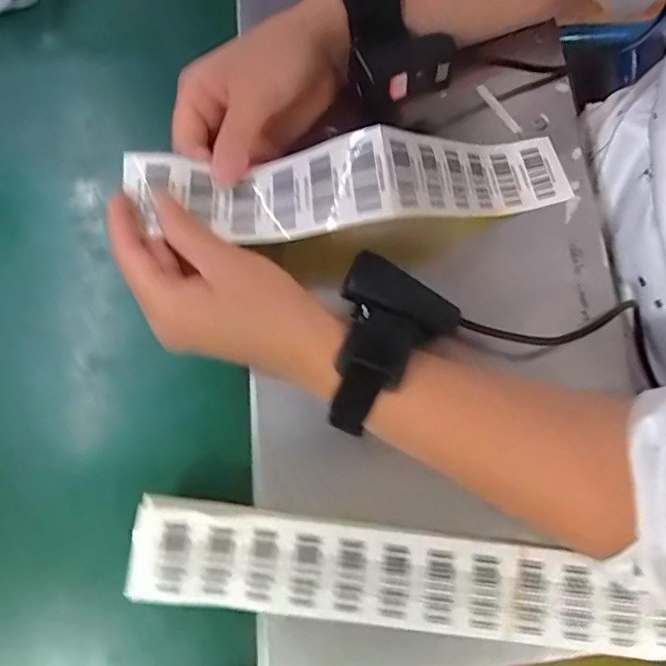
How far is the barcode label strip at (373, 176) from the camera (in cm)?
30.1
